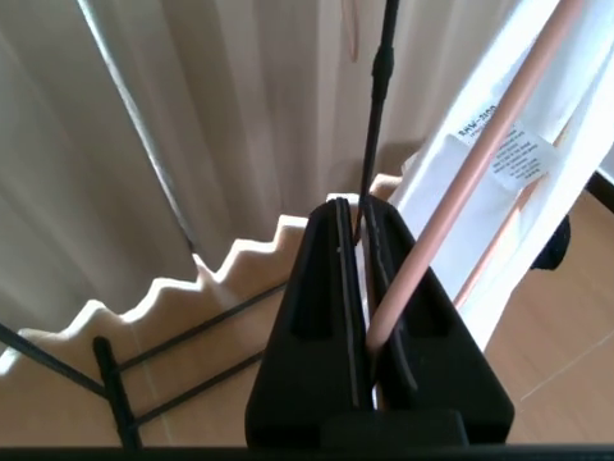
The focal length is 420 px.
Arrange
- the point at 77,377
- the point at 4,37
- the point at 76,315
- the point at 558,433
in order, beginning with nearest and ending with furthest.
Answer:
the point at 4,37
the point at 77,377
the point at 558,433
the point at 76,315

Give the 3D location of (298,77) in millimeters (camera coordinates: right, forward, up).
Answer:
(-18, 946, 347)

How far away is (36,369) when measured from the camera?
122.5 centimetres

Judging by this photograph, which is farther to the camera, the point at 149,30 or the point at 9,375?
the point at 9,375

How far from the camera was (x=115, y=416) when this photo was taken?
3.670 ft

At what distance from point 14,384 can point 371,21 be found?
1358 millimetres

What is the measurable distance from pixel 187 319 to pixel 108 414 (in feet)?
1.054

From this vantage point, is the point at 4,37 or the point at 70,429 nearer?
the point at 4,37

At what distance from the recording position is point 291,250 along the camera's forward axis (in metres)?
1.425

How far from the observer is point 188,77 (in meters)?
0.854

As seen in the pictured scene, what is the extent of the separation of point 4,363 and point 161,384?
0.474m

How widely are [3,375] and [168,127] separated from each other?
92.8cm

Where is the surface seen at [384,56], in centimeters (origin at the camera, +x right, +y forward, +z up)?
(12.1, 64.6, 27.1)

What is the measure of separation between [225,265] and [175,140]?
57.4cm

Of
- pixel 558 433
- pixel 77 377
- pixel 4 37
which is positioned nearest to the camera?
pixel 4 37

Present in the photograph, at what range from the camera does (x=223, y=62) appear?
81.2 centimetres

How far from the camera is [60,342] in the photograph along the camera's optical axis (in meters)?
1.263

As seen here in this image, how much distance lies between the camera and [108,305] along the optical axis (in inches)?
48.34

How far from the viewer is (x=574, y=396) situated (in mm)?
1134

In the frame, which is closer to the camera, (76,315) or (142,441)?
(142,441)

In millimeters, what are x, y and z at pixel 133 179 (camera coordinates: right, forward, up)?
(-385, 944, 113)

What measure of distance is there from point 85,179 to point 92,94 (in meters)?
0.213

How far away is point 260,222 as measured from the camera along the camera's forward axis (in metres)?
1.299
